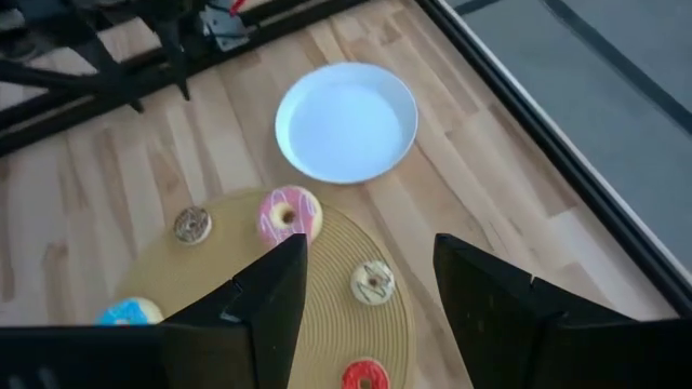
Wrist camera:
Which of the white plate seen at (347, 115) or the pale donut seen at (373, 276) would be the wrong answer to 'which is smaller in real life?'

the white plate

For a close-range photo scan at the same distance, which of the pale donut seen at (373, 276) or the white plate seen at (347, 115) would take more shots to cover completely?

the white plate

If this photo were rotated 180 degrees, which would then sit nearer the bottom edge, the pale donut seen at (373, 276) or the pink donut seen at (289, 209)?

the pink donut

